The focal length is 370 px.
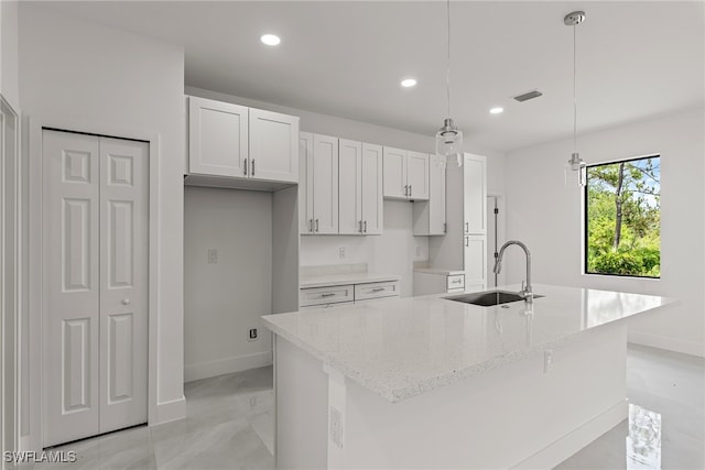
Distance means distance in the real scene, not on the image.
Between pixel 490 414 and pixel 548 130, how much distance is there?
4260 millimetres

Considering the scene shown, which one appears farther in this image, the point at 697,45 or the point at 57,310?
the point at 697,45

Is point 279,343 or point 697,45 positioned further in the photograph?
point 697,45

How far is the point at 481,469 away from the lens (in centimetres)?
176

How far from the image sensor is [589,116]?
4266mm

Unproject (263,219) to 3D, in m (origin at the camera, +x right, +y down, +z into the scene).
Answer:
(-0.92, -0.16, 3.80)

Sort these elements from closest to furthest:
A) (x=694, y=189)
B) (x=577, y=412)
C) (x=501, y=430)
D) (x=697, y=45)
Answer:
(x=501, y=430) → (x=577, y=412) → (x=697, y=45) → (x=694, y=189)

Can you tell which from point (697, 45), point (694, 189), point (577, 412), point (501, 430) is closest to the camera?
point (501, 430)

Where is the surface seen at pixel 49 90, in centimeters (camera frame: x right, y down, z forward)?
(-188, -89, 228)

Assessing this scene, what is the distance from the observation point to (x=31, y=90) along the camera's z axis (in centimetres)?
223

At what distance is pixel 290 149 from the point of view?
329 centimetres

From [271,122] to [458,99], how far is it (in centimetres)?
193

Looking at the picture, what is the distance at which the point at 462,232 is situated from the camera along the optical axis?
14.9 ft

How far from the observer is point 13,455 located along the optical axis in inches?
81.9

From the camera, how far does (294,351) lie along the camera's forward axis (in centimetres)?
181

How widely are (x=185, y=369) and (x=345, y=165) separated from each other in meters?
2.48

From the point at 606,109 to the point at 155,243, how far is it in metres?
4.66

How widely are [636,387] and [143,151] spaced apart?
4399 mm

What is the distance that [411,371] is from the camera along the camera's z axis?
1.19 meters

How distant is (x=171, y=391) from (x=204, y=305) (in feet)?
3.21

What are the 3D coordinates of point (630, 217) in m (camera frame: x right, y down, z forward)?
(3.56, -0.23, 4.72)

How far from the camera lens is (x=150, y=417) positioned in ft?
8.36
